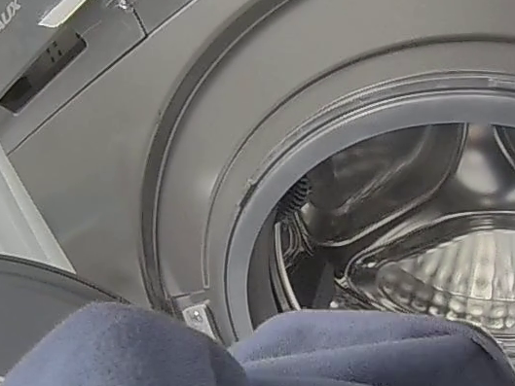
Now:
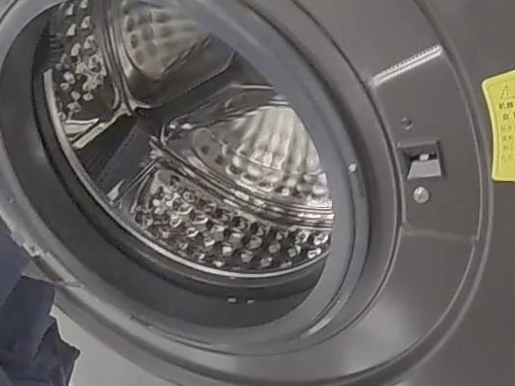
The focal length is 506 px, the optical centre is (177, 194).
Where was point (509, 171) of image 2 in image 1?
out of view
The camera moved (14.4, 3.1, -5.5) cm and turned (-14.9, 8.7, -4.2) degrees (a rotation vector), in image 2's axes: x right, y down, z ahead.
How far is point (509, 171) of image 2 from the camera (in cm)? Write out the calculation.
In image 1: out of view, so can't triangulate
Depth ~ 21.3 cm
